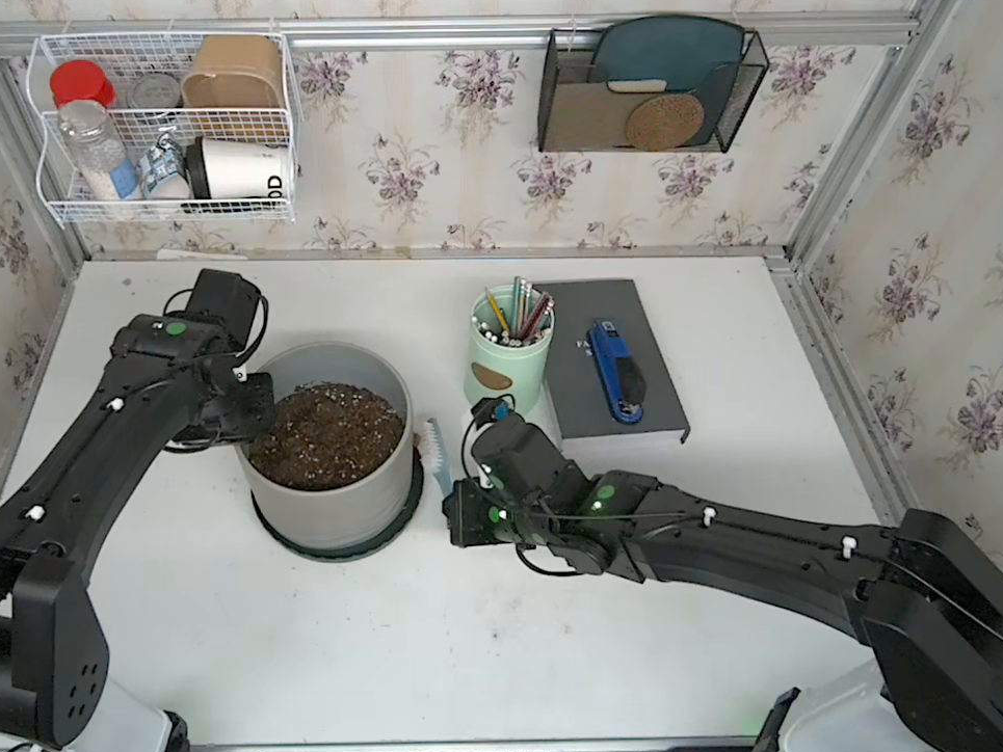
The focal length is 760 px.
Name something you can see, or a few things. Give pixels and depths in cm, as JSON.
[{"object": "grey notebook", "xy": [609, 377], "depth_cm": 101.0}, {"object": "white cylindrical speaker", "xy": [214, 169], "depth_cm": 94.2}, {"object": "clear plastic bottle", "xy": [93, 143], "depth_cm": 87.2}, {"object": "white wire basket", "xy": [129, 134], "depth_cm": 95.8}]
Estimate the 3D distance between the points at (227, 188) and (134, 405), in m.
0.47
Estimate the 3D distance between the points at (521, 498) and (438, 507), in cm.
29.6
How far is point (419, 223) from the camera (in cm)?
123.7
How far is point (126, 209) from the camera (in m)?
0.96
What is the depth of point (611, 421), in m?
0.98
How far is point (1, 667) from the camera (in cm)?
44.7
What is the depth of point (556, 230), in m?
1.25
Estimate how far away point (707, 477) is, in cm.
97.6
